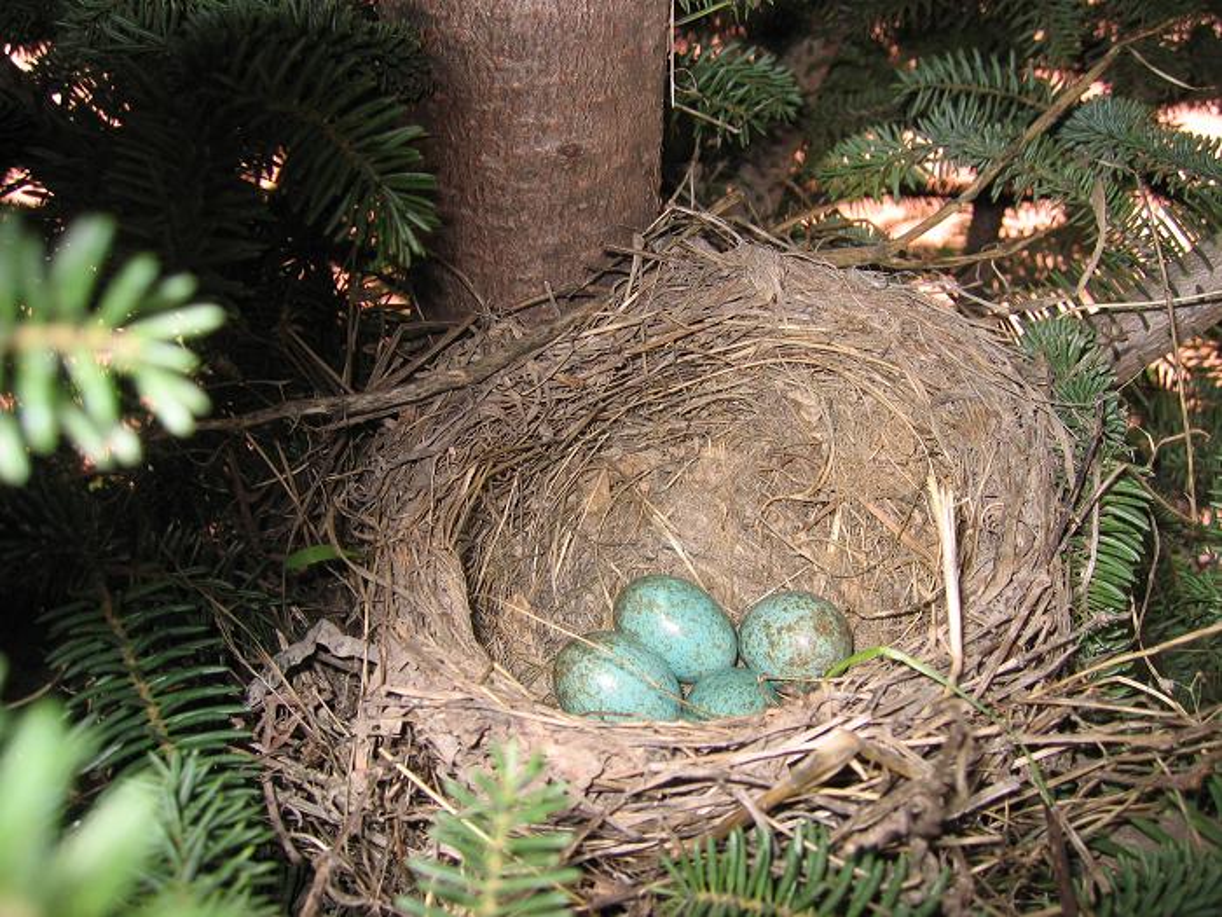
Looking at the blue egg @ (615, 680), how wide is it? Roughly is fine. Tell me briefly.
Answer:
The width of the blue egg @ (615, 680) is 19 millimeters.
please estimate depth for the blue egg @ (615, 680)
Roughly is fine. Tell me briefly.
Answer:
The camera is separated from the blue egg @ (615, 680) by 315 millimeters.
From where this photo was taken, how far away is the small stick @ (948, 573)? Roughly is fine. Tell me briefly.
Answer:
Looking through the camera, the small stick @ (948, 573) is about 272 millimeters away.
Find the distance between the twig @ (411, 390) and the camera. Roughly is fine. Tell me briefly.
Answer:
From where the picture was taken, the twig @ (411, 390) is about 310 millimeters away.
